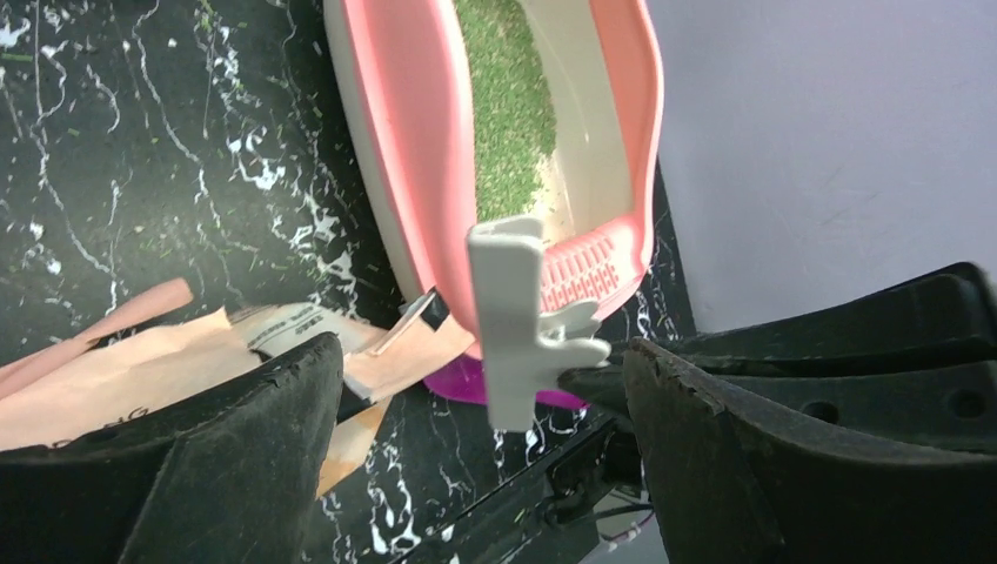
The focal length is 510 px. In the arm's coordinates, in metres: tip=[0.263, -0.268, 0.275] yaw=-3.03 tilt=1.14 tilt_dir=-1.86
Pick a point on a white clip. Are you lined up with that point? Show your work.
White clip: at (537, 343)
Where the gripper would land if lowered straight down: (238, 344)
Error right in the image ~ 0.027 m
Error up in the image ~ 0.001 m
Image right, in the arm's axes = (cos(yaw), sin(yaw)) = (cos(-3.03), sin(-3.03)) = (-0.994, -0.111)
Image up, in the arm's axes = (-sin(yaw), cos(yaw)) = (0.111, -0.994)
Move = error right * image right + error up * image up = 0.027 * (-0.994, -0.111) + 0.001 * (0.111, -0.994) = (-0.027, -0.004) m
New position = tip + move = (0.263, -0.268) + (-0.027, -0.004) = (0.236, -0.272) m
Length of the move = sqrt((-0.027)**2 + (-0.004)**2) = 0.027 m
Lined up (within 0.02 m)? 0.027 >= 0.02, so no
